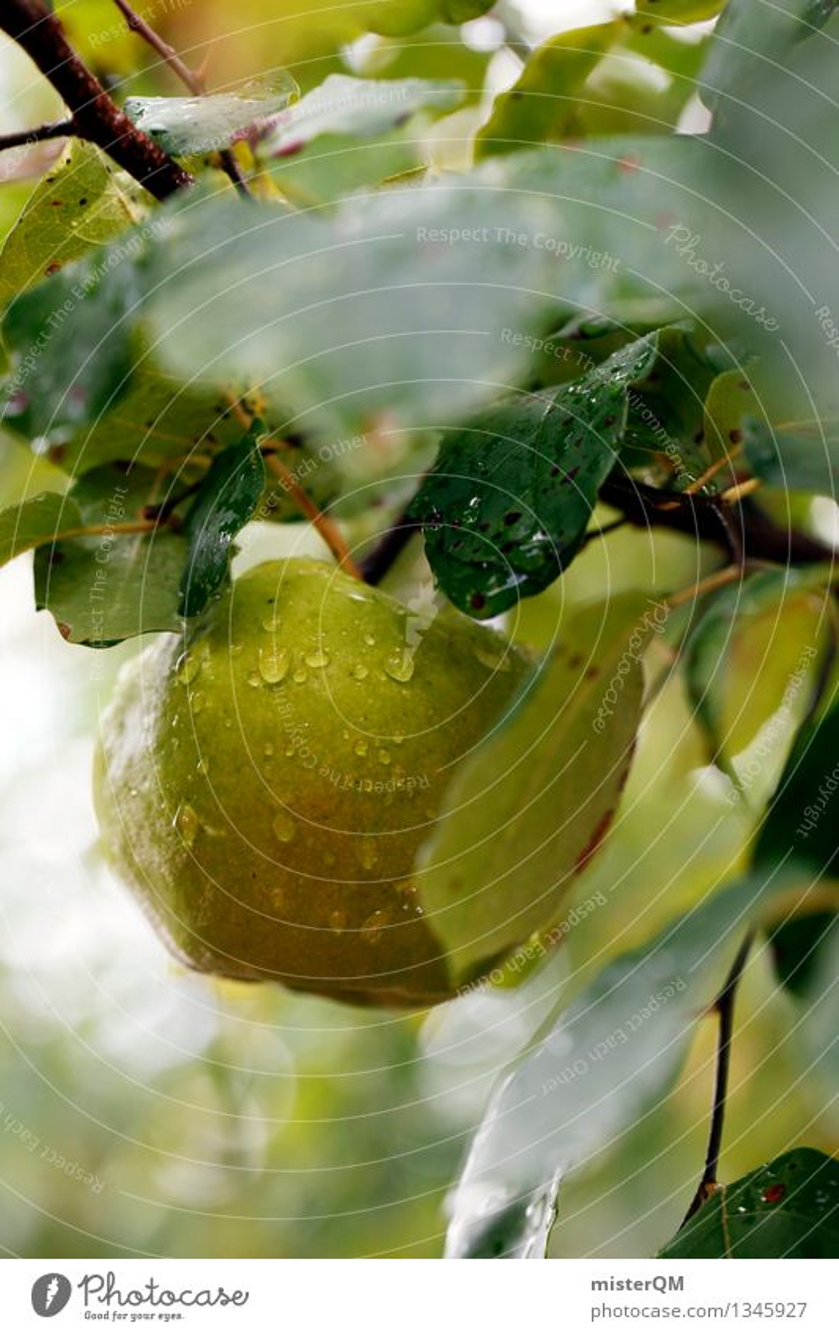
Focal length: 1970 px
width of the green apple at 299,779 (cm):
7
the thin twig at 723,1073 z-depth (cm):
36
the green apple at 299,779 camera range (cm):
33
